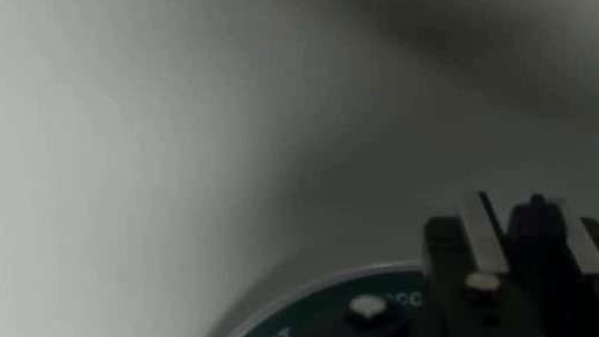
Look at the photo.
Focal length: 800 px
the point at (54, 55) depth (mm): 301
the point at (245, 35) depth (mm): 300
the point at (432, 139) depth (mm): 294
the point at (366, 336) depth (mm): 115
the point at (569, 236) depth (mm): 143
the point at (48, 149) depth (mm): 298
